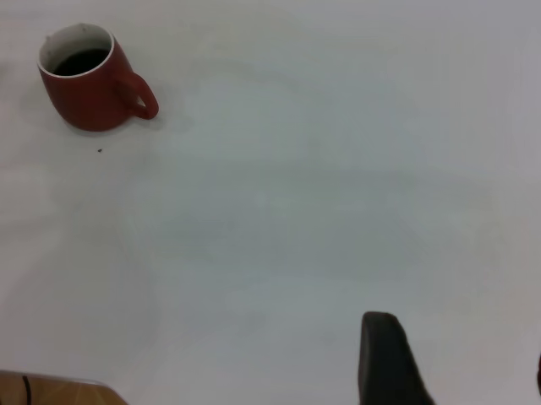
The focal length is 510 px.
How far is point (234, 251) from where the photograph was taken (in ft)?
1.506

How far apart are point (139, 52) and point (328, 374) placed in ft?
1.299

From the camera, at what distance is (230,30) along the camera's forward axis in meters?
0.593

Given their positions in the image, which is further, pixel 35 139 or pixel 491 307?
pixel 35 139

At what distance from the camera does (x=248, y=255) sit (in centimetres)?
45.7

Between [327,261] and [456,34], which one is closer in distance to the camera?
[327,261]

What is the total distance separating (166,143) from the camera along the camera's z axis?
1.693ft

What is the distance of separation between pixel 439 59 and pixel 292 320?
13.36 inches

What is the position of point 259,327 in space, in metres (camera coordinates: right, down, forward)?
(-0.006, 0.100, 0.426)

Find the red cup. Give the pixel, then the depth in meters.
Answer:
[85,98], 0.475 meters

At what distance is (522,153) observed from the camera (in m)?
0.510

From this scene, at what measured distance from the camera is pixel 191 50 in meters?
0.578

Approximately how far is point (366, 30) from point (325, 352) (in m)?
0.372

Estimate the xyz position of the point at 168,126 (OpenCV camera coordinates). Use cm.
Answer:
(-9.9, -8.2, 52.6)

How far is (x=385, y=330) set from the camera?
4.50 inches

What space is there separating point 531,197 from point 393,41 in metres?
0.229

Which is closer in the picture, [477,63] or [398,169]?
[398,169]

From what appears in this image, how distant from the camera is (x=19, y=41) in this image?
0.584 m
